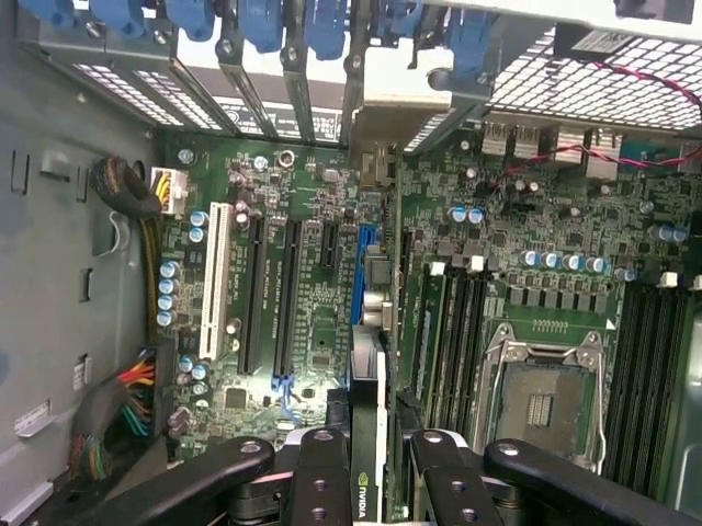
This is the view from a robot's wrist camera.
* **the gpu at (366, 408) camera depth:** 13.1 centimetres
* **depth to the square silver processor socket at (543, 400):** 25.9 centimetres
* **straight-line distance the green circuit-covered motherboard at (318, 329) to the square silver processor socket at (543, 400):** 14.3 centimetres
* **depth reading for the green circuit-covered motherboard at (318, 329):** 25.1 centimetres
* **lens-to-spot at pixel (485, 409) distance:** 25.8 centimetres
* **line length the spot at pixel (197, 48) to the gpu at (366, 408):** 12.3 centimetres
